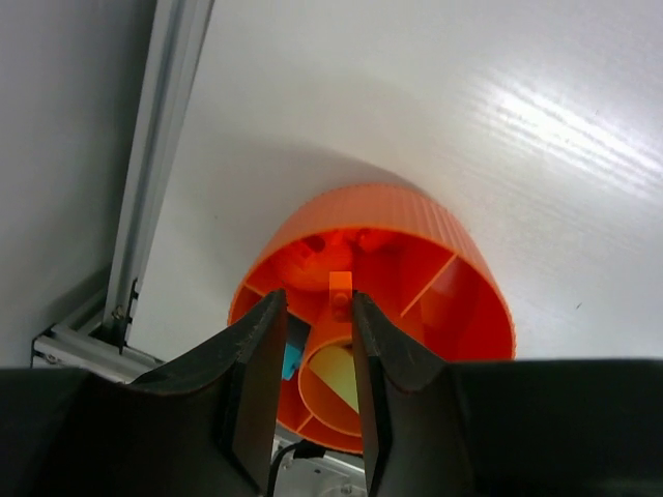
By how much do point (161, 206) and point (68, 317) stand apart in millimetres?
197

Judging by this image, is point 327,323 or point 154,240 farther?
point 154,240

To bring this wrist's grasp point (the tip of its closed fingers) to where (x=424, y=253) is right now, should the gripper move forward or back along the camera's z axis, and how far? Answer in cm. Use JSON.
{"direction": "forward", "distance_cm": 6.2}

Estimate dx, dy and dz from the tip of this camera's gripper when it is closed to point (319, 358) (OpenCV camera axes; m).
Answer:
(-0.001, 0.034, 0.044)

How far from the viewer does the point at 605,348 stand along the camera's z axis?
298 millimetres

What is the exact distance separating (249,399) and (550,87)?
0.24 metres

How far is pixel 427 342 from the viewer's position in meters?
0.26

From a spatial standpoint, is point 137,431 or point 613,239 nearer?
point 137,431

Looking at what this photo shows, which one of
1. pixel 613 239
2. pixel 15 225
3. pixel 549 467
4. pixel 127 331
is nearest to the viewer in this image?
pixel 549 467

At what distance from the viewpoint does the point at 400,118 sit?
0.813 feet

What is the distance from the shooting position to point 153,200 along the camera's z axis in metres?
0.34

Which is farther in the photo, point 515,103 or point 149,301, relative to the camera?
point 149,301

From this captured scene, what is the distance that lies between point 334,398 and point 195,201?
0.554 feet

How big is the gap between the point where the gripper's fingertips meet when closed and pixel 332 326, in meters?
0.04

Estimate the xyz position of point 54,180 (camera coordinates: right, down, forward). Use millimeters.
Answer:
(-217, -53, 310)

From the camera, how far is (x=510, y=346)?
0.645ft

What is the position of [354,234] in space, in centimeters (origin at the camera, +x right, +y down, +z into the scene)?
(1.1, -0.9, 24.1)

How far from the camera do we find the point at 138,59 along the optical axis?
1.089 feet

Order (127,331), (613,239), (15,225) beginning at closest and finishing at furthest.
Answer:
1. (613,239)
2. (15,225)
3. (127,331)

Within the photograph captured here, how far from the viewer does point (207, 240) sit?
30.2 centimetres

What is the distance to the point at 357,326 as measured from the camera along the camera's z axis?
10.9 centimetres

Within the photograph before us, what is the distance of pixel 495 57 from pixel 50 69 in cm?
27.9

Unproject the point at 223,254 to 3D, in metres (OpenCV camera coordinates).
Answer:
(-0.084, 0.004, 0.305)

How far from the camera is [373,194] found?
0.720 feet

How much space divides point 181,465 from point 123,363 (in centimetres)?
37.0

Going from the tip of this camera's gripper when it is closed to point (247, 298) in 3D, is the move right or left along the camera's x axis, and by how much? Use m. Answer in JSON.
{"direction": "left", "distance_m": 0.040}

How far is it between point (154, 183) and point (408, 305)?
0.24 m
